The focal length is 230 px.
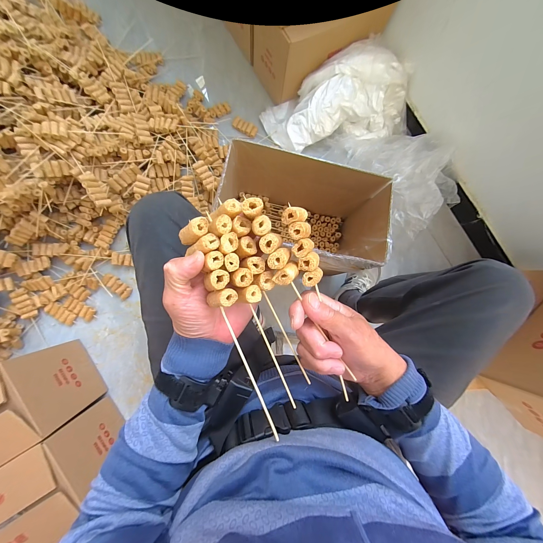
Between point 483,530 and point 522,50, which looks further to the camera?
point 522,50

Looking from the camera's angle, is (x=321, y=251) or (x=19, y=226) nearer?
(x=321, y=251)

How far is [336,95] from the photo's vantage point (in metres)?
0.73

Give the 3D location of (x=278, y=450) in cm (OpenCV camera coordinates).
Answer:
(0.7, 17.7, 23.1)

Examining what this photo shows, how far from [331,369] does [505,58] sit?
3.043 ft

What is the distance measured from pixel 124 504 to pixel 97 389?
60.1 cm

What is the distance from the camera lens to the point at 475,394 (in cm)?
85.5

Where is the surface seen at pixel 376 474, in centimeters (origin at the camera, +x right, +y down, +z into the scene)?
(10.3, 19.8, 22.7)

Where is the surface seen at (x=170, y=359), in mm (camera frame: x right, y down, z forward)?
(-109, 96, 252)

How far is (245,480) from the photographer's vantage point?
0.747 ft

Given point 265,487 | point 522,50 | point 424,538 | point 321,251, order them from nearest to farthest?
point 424,538
point 265,487
point 321,251
point 522,50

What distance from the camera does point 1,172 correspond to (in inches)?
22.15

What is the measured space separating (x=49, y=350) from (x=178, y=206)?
23.59 inches

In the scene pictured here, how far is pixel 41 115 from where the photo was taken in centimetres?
63.4

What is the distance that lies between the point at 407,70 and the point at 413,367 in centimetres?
92.8

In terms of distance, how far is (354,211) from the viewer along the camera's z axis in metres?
0.69

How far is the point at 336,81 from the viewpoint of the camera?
0.72 metres

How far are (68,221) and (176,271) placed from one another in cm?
77.4

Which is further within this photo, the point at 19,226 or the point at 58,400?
the point at 19,226

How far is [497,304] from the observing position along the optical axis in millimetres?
334

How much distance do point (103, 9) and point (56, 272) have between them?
0.94 metres

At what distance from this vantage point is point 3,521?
0.47 meters

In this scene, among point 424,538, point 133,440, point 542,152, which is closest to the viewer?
point 424,538
